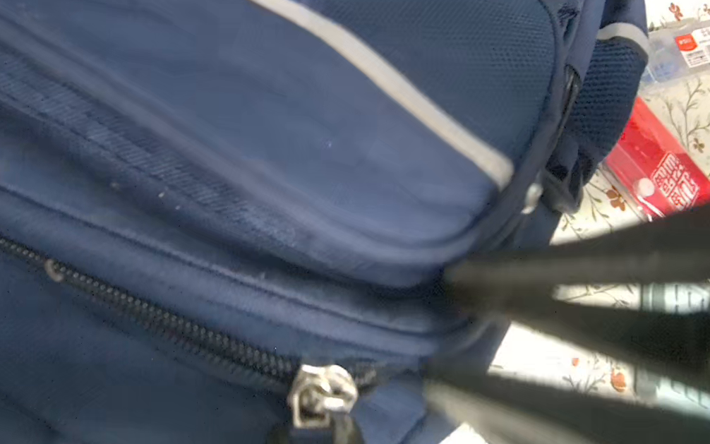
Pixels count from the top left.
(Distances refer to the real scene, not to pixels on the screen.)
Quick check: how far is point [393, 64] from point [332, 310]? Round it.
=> 7 centimeters.
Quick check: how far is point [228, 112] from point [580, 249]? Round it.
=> 8 centimeters.
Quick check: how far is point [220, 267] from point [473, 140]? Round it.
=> 8 centimeters.
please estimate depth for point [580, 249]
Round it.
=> 11 centimeters.
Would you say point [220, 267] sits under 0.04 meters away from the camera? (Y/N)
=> N.
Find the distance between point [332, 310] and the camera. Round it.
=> 10 centimeters.
